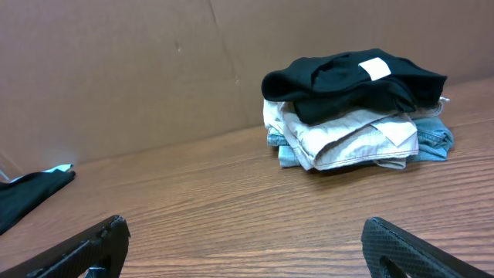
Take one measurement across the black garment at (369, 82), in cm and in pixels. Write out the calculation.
Actual size ≈ 23.3 cm
Edge pixels: (264, 95), (438, 74)
Apparent size = √((438 - 264)² + (95 - 74)²) = 175 px
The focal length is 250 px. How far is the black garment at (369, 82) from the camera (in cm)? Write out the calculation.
Distance from the camera = focal length · actual size / apparent size = 250 · 23.3 / 175 = 33.3 cm
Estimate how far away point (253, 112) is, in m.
0.628
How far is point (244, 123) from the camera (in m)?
0.647
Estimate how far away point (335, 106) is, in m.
0.350
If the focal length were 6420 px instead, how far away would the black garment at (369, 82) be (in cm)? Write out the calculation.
Distance from the camera = focal length · actual size / apparent size = 6420 · 23.3 / 175 = 854.8 cm
